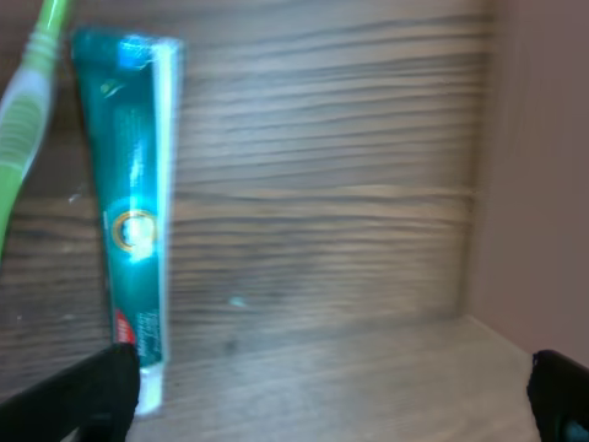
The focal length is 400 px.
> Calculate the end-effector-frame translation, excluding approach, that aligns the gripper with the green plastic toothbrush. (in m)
0.103 m left, 0.050 m up
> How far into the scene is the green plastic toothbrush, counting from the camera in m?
0.131 m
